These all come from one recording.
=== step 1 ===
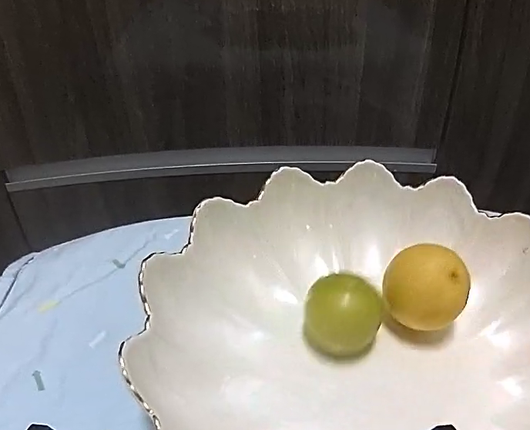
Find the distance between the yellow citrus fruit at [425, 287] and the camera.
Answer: The yellow citrus fruit at [425, 287] sits about 26.9cm away.
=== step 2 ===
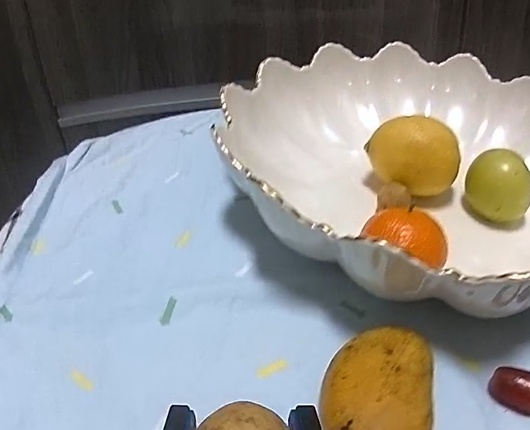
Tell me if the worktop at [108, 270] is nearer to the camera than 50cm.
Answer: Yes
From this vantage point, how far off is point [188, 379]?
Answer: About 21.1cm from the camera.
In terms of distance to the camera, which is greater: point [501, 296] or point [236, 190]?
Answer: Point [236, 190] is the more distant one.
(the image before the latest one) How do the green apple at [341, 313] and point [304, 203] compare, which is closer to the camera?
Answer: That would be the green apple at [341, 313].
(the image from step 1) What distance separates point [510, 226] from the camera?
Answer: That's 30.6cm.
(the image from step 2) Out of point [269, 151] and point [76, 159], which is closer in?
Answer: Point [269, 151] is in front.
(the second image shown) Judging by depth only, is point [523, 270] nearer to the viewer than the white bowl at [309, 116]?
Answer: Yes
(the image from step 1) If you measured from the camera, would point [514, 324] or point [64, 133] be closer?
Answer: Point [514, 324] is closer.
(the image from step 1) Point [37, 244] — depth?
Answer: Somewhere near 65.8cm.
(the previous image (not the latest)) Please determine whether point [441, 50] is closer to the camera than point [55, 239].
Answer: Yes
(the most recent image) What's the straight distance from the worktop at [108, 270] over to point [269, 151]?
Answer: Roughly 13.3cm.
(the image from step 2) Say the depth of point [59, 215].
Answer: I'd say 31.9cm.
